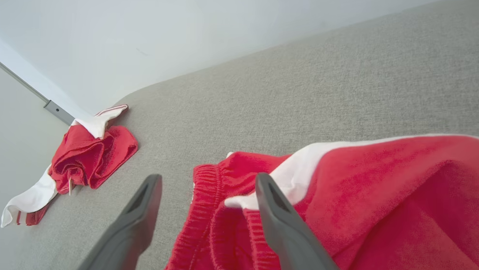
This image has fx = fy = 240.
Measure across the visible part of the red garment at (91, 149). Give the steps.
Actual size ≈ 14.6 cm
Edge pixels: (56, 183), (118, 125)
Size in pixels = sqrt((118 - 56)^2 + (183 - 125)^2) = 85 px
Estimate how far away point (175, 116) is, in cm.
33.2
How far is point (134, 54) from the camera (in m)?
0.655
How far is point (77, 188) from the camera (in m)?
0.380
